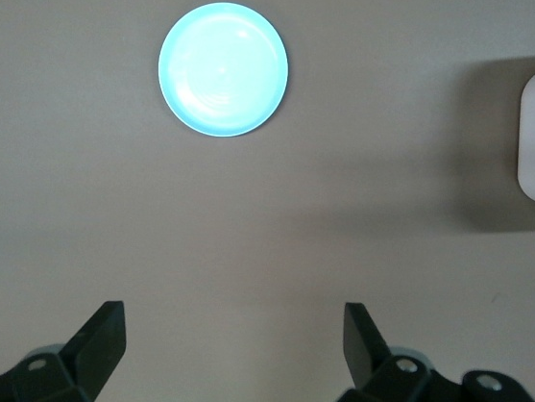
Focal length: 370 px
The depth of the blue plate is 0.545 m.
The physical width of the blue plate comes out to 0.187 m.
